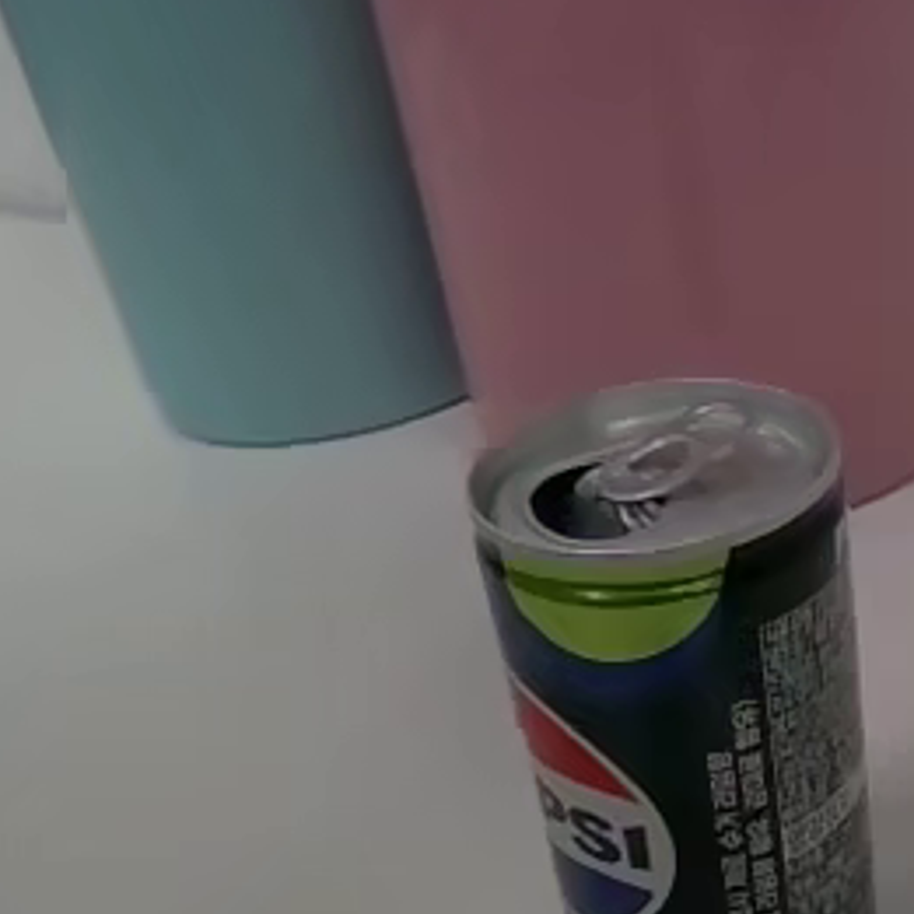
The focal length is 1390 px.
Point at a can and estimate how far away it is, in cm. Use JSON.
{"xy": [674, 621], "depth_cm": 17.5}
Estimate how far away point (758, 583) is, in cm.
17.6
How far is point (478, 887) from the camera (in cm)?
27.5
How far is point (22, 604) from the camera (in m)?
0.401
